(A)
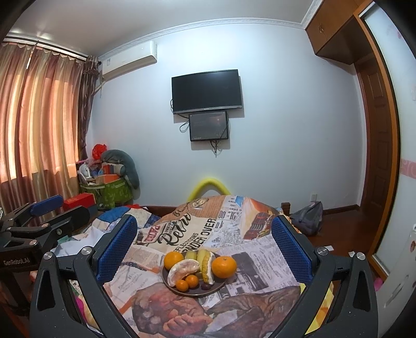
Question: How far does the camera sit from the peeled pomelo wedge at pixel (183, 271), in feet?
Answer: About 1.2 feet.

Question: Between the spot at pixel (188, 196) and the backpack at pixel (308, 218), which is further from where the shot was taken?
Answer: I'd go with the spot at pixel (188, 196).

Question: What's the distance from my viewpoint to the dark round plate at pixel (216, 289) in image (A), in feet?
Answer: I'd say 1.1 feet.

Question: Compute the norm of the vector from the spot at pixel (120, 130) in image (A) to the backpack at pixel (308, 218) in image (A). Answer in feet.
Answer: Straight line: 7.9 feet.

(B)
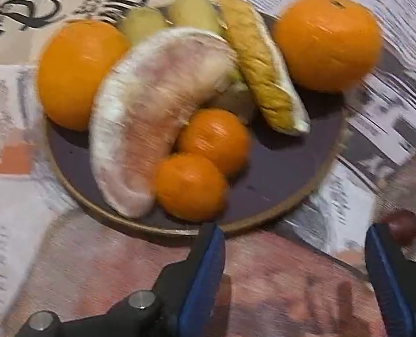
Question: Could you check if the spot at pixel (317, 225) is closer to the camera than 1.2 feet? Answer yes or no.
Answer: yes

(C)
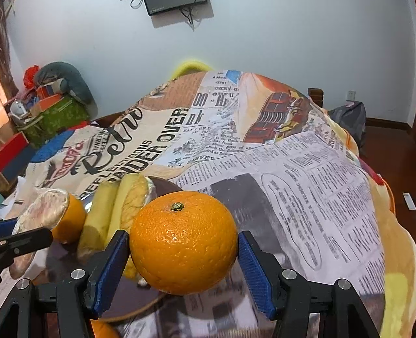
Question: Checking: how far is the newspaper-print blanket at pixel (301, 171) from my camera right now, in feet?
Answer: Its depth is about 0.8 feet.

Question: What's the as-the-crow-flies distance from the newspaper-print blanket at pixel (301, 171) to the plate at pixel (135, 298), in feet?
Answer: That's roughly 0.8 feet.

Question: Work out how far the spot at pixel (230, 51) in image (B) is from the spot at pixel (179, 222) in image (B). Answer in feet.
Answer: I'd say 0.3 feet.

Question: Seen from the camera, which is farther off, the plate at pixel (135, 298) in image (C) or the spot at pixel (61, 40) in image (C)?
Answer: Probably the spot at pixel (61, 40) in image (C).

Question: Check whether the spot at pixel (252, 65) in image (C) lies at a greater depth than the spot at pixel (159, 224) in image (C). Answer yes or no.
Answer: yes

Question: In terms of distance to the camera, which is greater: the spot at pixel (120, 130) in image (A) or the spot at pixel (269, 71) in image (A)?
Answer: The spot at pixel (120, 130) in image (A) is farther.

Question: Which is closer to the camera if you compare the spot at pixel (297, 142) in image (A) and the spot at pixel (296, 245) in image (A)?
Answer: It looks like the spot at pixel (296, 245) in image (A) is nearer.

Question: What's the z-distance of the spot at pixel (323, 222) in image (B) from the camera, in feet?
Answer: Close to 0.6 feet.

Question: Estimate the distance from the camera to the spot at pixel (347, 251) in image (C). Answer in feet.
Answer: 0.5 feet.

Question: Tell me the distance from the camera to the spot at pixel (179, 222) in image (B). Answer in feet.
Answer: The spot at pixel (179, 222) in image (B) sits about 0.6 feet away.

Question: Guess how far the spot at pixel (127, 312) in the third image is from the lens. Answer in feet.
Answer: Roughly 0.4 feet.

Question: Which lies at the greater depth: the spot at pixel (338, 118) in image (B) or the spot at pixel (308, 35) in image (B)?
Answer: I think the spot at pixel (338, 118) in image (B).

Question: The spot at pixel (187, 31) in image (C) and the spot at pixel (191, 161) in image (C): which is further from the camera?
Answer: I'd go with the spot at pixel (187, 31) in image (C).

